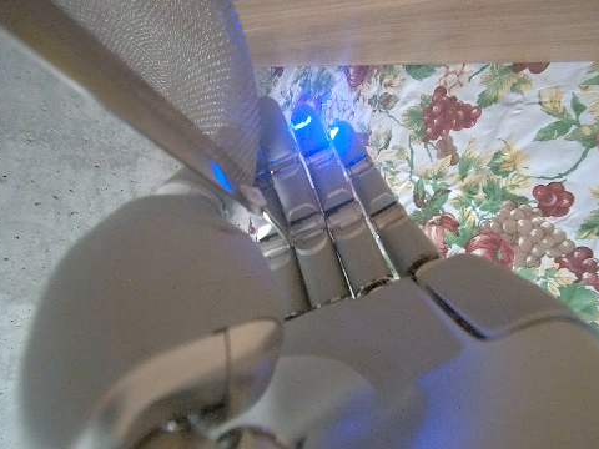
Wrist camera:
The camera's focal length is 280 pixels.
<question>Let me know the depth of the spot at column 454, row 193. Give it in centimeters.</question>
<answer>43.3 centimeters</answer>
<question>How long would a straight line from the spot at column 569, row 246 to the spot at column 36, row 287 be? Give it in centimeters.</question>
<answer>97.6 centimeters</answer>
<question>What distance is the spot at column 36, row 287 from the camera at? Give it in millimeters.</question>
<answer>660 millimeters</answer>
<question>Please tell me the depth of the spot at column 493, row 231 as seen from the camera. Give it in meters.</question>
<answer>0.391 meters</answer>
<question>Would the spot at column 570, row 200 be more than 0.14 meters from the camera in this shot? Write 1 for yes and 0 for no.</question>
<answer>1</answer>
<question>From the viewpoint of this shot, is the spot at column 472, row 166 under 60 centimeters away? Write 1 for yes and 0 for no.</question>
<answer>1</answer>
